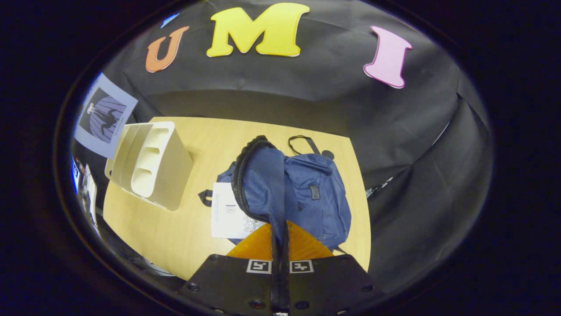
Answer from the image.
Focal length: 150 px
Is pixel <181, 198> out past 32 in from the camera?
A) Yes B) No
B) No
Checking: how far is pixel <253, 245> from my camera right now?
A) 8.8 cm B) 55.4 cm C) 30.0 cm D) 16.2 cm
A) 8.8 cm
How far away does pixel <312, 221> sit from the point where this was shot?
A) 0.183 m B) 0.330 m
B) 0.330 m
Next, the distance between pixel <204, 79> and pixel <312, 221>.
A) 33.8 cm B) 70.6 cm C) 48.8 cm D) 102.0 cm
B) 70.6 cm
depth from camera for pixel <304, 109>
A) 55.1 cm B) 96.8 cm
A) 55.1 cm
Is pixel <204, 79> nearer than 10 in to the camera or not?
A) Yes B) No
B) No
